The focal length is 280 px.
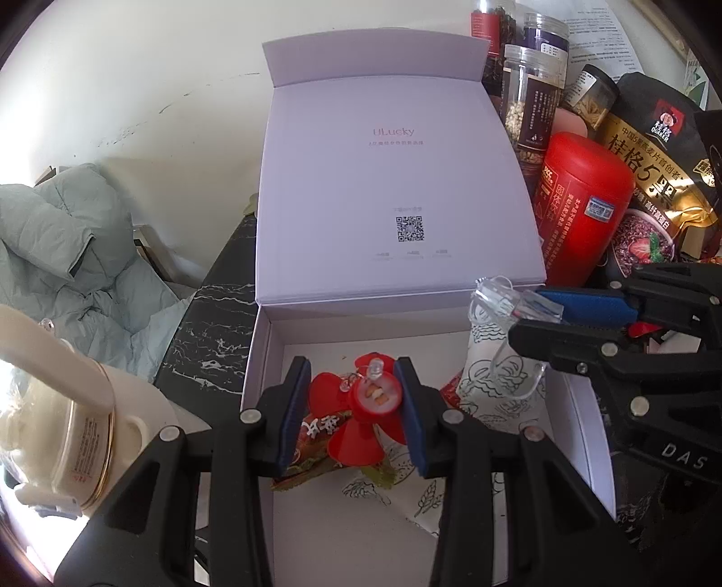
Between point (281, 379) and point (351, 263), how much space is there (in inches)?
4.25

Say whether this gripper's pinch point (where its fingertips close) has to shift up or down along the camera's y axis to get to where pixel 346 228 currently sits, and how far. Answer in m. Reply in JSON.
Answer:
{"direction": "up", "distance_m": 0.078}

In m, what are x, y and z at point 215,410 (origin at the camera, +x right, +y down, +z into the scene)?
(-0.116, 0.102, 0.197)

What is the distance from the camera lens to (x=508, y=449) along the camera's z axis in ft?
0.21

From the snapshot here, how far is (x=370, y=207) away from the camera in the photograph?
19.6cm

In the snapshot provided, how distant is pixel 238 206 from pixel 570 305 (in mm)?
572

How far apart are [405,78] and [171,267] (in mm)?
794

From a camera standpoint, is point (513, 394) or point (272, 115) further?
point (272, 115)

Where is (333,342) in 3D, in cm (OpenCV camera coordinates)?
(-1.6, 4.4, 22.9)

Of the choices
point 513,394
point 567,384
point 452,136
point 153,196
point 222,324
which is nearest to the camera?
point 513,394

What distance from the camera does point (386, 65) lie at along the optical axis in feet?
0.69

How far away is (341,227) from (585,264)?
0.824 ft

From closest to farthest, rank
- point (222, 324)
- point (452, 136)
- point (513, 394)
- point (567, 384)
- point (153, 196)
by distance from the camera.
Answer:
point (513, 394), point (567, 384), point (452, 136), point (222, 324), point (153, 196)

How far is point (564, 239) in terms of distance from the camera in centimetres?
20.7

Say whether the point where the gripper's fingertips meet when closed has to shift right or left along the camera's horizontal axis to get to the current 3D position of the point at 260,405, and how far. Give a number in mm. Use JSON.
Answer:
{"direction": "left", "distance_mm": 31}

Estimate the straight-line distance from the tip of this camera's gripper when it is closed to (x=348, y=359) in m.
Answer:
0.09

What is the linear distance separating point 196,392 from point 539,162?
392 mm

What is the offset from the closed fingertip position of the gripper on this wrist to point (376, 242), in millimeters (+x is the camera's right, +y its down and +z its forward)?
(17, -68, 61)

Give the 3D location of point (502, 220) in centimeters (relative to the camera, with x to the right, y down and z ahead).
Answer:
(11.8, -5.4, 19.1)

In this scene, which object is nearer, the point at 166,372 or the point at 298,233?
the point at 298,233

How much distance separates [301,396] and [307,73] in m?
0.29

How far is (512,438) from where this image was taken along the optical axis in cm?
6.6

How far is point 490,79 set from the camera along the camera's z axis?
0.735 feet

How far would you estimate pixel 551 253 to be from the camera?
0.743 ft

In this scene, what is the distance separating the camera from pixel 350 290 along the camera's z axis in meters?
0.19

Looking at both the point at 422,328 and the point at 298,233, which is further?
the point at 422,328

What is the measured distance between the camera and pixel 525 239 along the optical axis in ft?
0.62
